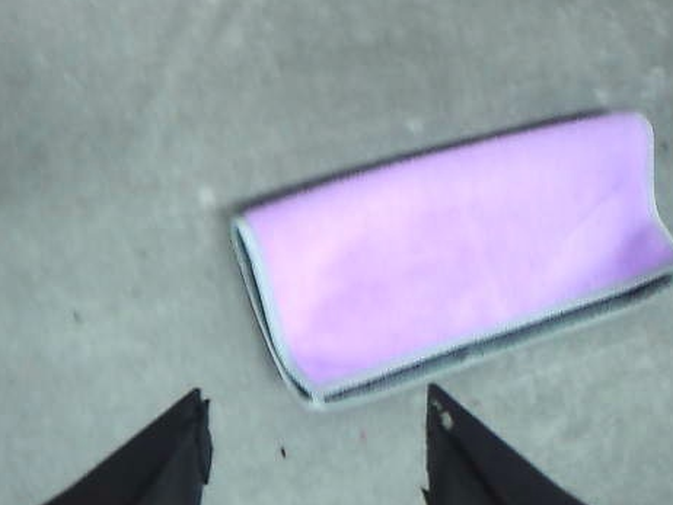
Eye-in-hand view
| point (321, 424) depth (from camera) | 35.1 cm |
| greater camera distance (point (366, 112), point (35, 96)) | point (366, 112) |
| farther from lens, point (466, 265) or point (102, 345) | point (466, 265) |
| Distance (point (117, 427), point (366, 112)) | 21.1 cm |
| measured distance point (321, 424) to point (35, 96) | 21.9 cm |
